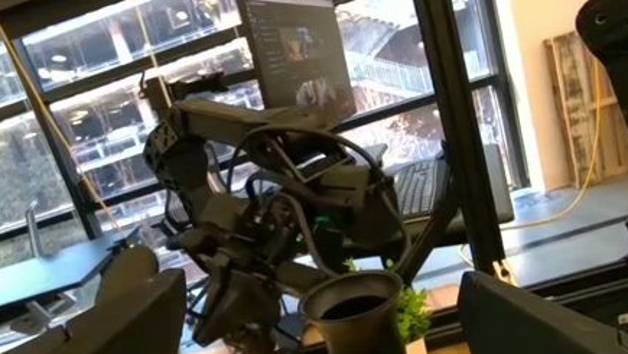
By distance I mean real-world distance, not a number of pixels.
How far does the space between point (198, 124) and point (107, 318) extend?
0.561 metres

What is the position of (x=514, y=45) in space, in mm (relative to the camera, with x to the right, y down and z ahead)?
(1290, -846, 3187)

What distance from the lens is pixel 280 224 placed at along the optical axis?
1.550ft

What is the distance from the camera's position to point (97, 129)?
3.203m

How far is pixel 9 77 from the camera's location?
3.069m

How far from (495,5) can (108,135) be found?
2784mm

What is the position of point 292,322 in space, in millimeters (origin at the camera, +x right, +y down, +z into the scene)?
(-36, 233, 732)

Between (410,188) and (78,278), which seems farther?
(78,278)

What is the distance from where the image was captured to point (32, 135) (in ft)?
10.329

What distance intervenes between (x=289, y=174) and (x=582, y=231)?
2714 millimetres

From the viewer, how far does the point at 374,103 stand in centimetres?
343.5

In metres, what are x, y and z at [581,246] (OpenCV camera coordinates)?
(1.420, 0.375, 2.579)

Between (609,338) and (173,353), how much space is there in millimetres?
79

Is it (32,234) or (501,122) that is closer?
(32,234)

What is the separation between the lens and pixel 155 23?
123.59 inches

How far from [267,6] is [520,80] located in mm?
2636

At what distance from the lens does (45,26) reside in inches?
116.44

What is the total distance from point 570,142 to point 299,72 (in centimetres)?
273.9

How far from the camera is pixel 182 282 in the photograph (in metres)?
0.101

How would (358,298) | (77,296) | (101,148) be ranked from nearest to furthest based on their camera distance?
(358,298), (77,296), (101,148)

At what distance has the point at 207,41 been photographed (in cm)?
319.6

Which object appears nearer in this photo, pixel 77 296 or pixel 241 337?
pixel 241 337

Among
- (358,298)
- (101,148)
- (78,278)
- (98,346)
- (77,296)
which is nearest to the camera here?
(98,346)
